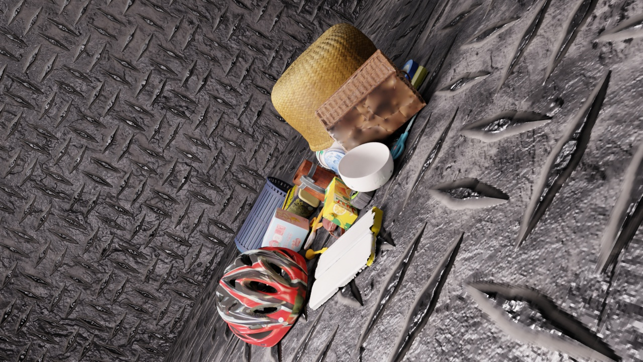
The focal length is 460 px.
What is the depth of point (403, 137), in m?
0.892
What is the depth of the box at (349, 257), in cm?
82.7
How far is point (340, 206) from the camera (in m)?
0.942
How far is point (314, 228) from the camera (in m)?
1.146
